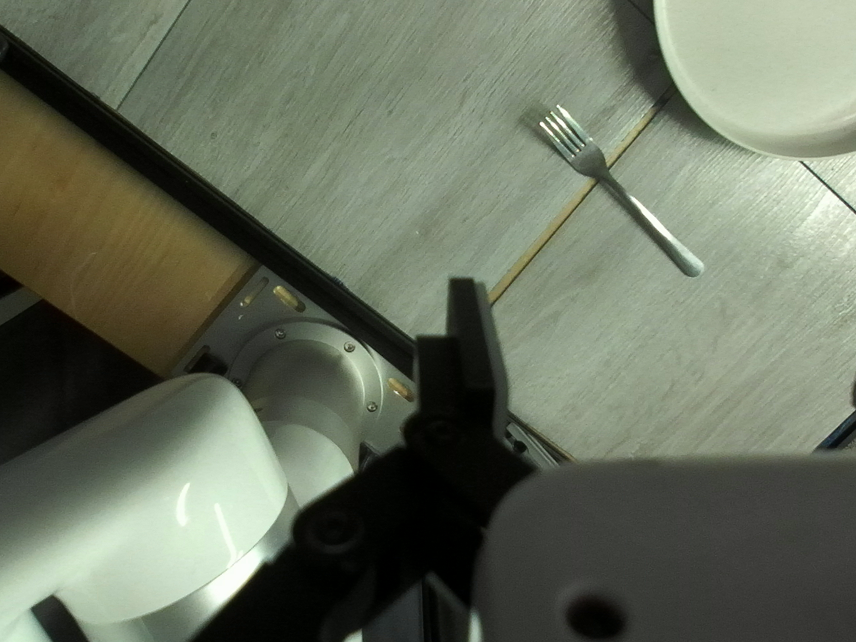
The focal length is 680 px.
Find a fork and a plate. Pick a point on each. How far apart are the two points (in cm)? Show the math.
Fork: at (571, 140), depth ≈ 51.1 cm
Plate: at (818, 57), depth ≈ 49.4 cm
Offset in the image plane ≈ 18.5 cm
Depth offset = 51.1 - 49.4 = 1.7 cm
Distance = sqrt(offset in the image plane^2 + depth offset^2) = sqrt(18.5^2 + 1.7^2) = 18.6 cm
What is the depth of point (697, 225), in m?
0.531
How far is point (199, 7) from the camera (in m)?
0.480
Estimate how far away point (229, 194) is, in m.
0.518
